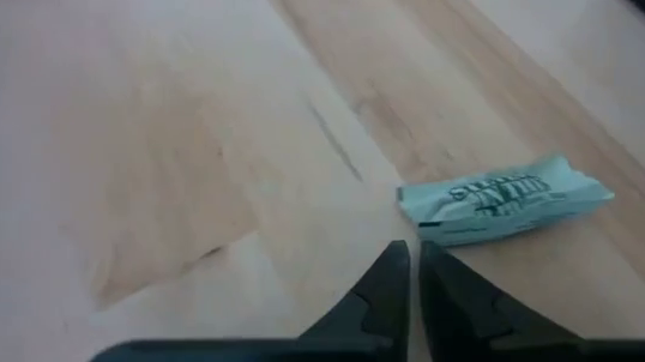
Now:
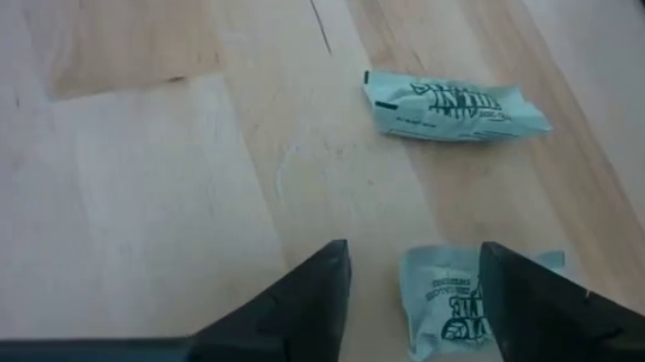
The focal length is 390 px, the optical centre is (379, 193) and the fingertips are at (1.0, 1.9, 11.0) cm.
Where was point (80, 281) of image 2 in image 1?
out of view
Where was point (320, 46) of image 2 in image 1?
[346, 174]
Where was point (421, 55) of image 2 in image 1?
[451, 151]
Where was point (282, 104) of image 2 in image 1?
[323, 244]
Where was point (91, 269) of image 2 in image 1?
out of view
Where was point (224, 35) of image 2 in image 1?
[251, 190]
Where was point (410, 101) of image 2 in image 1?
[453, 210]
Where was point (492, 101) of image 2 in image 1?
[537, 182]
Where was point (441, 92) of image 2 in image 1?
[483, 192]
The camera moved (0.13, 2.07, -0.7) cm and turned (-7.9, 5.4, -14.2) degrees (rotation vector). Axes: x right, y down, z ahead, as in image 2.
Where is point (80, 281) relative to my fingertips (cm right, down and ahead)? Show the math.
Match in image 1: out of view, so can't triangulate
Depth ~ 9.1 cm
Right of the camera = (x - centre x) * depth / focal length = (80 - 379) * 9.1 / 390 = -7.0 cm
Down from the camera = (y - centre y) * depth / focal length = (281 - 193) * 9.1 / 390 = 2.1 cm
From the fingertips = (right, down, depth) - fingertips = (-7.0, 2.1, 9.1) - (1.0, 1.9, 11.0) = (-8.0, 0.2, -1.9) cm
Between the fingers? no
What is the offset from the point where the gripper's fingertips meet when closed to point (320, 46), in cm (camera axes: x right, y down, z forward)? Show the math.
Match in image 1: (346, 174)
Lens distortion: small
Without the rotation = (346, 174) rotated by (7.9, -5.4, 14.2) degrees = (321, 107)
Parallax in y = 107 - 46 = 61 px
Pixels from centre = 107 - 193 = -86 px
Depth = (focal length * move down - pixels from centre * move ahead) / parallax = (390 * 2.07 - (-86) * (-0.7)) / 61 = (807.3 - 60.2) / 61 = 747.1 / 61 = 12.2 cm
Right of the camera = (x - centre x) * depth / focal length = (320 - 379) * 12.2 / 390 = -1.8 cm
Down from the camera = (y - centre y) * depth / focal length = (46 - 193) * 12.2 / 390 = -4.6 cm
From the fingertips = (right, down, depth) - fingertips = (-1.8, -4.6, 12.2) - (1.0, 1.9, 11.0) = (-2.8, -6.5, 1.2) cm
Between the fingers? no
